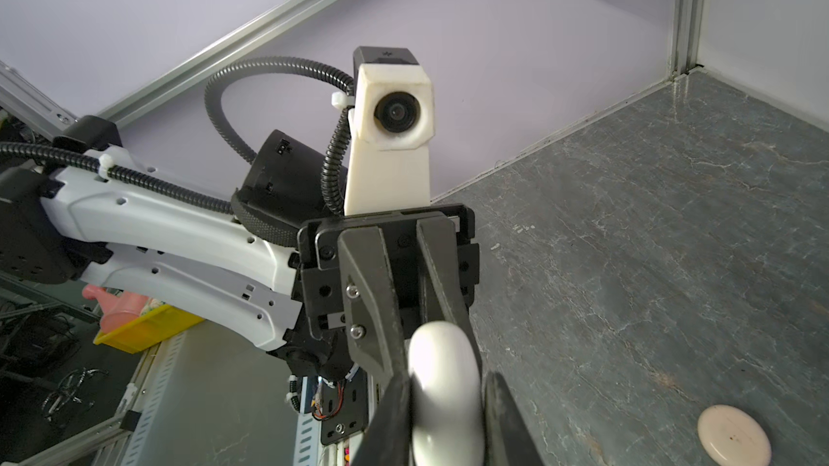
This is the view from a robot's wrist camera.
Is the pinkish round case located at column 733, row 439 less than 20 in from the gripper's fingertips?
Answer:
yes
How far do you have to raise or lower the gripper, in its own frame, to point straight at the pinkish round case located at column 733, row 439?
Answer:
down: 8.3 in
